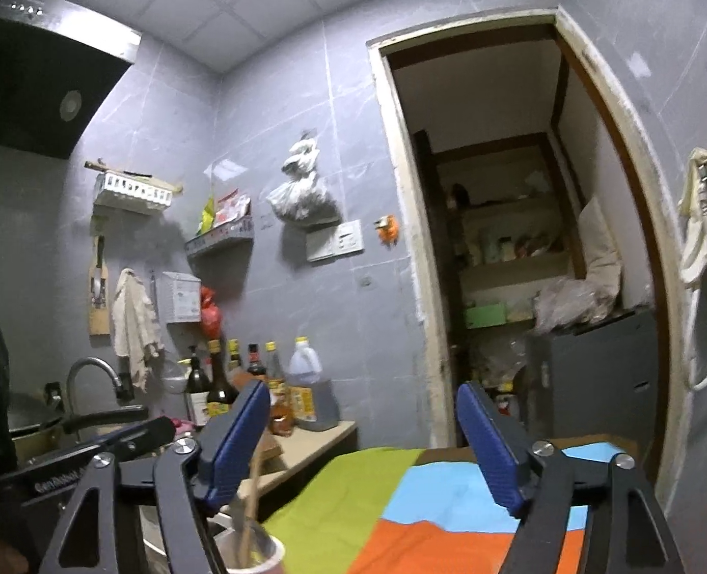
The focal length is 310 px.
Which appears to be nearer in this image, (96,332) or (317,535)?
(317,535)

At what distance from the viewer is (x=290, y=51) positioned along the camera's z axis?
103.2 centimetres

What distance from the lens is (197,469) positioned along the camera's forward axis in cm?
7.1

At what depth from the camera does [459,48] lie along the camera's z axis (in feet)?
2.798

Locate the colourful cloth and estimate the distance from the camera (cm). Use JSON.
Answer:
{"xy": [414, 521], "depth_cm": 29.8}

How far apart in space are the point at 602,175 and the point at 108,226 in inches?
77.46

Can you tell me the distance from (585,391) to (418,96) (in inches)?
69.15

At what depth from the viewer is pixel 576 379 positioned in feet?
2.788

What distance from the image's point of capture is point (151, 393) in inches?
30.20

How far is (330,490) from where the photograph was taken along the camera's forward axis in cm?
40.4

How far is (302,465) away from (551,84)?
6.925 ft

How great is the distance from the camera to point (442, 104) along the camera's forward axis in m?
1.674

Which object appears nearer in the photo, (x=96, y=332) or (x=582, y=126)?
(x=96, y=332)

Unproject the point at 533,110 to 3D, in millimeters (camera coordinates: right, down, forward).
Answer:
(1172, -1185, 1570)

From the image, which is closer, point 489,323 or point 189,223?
point 189,223

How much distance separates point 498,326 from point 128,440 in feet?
6.387

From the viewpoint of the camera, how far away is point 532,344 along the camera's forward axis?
121.1 centimetres

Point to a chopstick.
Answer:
(253, 500)

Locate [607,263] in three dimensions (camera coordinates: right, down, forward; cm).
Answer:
(122.8, -12.9, 114.8)
